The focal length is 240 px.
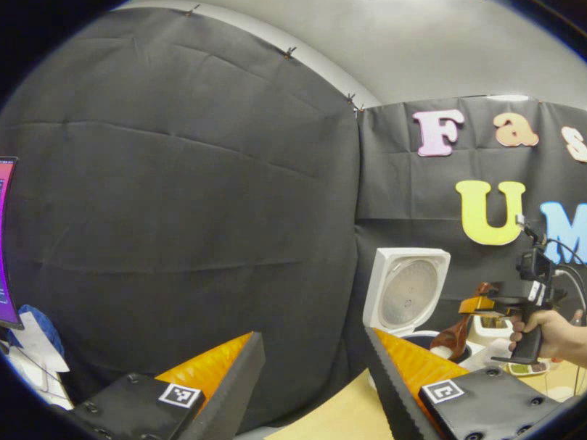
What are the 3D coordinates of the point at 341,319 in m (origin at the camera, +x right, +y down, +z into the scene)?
(0.247, 0.595, 1.098)

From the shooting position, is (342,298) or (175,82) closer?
(175,82)

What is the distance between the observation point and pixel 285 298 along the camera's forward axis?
0.868 meters

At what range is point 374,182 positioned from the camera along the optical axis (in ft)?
3.965

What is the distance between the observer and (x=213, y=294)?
0.641m

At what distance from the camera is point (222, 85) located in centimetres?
65.0

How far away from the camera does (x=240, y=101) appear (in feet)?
2.350

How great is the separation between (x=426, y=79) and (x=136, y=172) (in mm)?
3156

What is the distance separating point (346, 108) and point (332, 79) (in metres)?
1.251

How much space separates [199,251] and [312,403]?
1.175 metres

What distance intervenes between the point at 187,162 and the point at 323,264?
29.68 inches

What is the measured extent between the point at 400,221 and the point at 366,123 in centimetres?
77.0

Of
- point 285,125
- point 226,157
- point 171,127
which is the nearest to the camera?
point 171,127

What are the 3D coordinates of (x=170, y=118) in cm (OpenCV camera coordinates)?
(-34.9, -32.7, 52.9)

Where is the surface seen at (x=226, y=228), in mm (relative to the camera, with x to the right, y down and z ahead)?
(-205, 29, 689)

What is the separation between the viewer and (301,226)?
95.4cm

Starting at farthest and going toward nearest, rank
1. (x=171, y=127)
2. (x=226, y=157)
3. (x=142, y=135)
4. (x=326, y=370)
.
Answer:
(x=326, y=370), (x=226, y=157), (x=171, y=127), (x=142, y=135)

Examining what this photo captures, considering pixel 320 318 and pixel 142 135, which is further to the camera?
pixel 320 318

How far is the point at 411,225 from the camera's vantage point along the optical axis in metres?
1.021

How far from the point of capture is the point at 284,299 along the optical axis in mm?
864

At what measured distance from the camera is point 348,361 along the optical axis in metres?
1.063

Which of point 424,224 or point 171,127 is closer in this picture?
point 171,127

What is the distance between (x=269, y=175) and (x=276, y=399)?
1123mm
